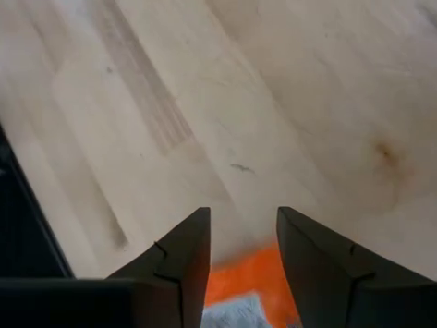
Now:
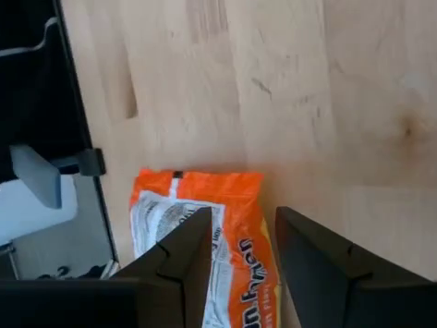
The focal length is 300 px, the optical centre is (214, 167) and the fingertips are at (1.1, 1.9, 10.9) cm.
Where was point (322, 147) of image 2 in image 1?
[320, 198]
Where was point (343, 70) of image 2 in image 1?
[310, 131]
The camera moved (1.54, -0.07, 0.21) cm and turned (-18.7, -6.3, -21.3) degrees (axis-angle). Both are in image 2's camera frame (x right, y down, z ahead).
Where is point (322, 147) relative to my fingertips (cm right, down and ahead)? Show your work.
Match in image 1: (320, 198)
Lens distortion: small
Without the rotation = (320, 198) rotated by (18.7, 6.3, 21.3) degrees = (357, 145)
Shift in x = 357 - 322 = 35 px
Pixels from centre = 357 - 214 = 143 px
Depth = (focal length * move right - pixels from centre * move ahead) / shift = (300 * 1.54 - 143 * 0.21) / 35 = (462 - 30.03) / 35 = 431.97 / 35 = 12.3 cm
Right of the camera = (x - centre x) * depth / focal length = (322 - 214) * 12.3 / 300 = 4.4 cm
Down from the camera = (y - centre y) * depth / focal length = (147 - 167) * 12.3 / 300 = -0.8 cm
Offset = (right, down, depth) - fingertips = (4.4, -0.8, 12.3) - (1.1, 1.9, 10.9) = (3.3, -2.7, 1.4) cm
Between the fingers? no
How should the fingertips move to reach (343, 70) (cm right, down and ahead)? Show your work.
Match in image 1: (310, 131)
Lens distortion: small
Without the rotation = (310, 131) rotated by (18.7, 6.3, 21.3) degrees = (384, 73)
Shift in x = 384 - 343 = 41 px
Pixels from centre = 384 - 214 = 170 px
Depth = (focal length * move right - pixels from centre * move ahead) / shift = (300 * 1.54 - 170 * 0.21) / 41 = (462 - 35.7) / 41 = 426.3 / 41 = 10.4 cm
Right of the camera = (x - centre x) * depth / focal length = (343 - 214) * 10.4 / 300 = 4.5 cm
Down from the camera = (y - centre y) * depth / focal length = (70 - 167) * 10.4 / 300 = -3.4 cm
Offset = (right, down, depth) - fingertips = (4.5, -3.4, 10.4) - (1.1, 1.9, 10.9) = (3.4, -5.3, -0.5) cm
Between the fingers? no
